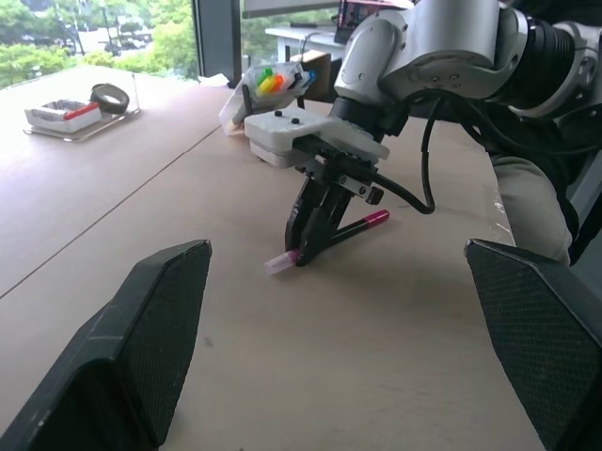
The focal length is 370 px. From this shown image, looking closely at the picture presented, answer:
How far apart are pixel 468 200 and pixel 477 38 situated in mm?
225

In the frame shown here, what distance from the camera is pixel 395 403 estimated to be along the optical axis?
0.22m

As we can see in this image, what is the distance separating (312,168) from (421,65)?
0.328 feet

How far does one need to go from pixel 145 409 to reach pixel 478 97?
0.28 meters

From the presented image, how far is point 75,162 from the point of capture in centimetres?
44.8

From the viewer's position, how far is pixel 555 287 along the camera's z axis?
6.8cm

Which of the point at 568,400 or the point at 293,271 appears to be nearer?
the point at 568,400

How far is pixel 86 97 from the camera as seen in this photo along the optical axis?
0.65 meters

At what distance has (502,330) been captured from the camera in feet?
0.27

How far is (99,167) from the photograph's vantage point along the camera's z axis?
0.44 m

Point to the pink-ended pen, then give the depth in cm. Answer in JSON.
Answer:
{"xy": [330, 240], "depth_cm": 33.3}

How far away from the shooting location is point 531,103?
0.27 meters

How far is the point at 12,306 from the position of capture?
0.869 ft

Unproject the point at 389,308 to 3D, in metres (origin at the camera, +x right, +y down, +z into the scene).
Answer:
(0.066, 0.062, 0.282)

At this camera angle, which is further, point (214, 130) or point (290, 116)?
point (214, 130)

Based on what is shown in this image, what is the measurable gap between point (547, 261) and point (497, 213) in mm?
367

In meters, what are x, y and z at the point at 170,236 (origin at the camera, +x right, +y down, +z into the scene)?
(-0.121, 0.009, 0.342)

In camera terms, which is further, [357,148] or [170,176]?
[170,176]
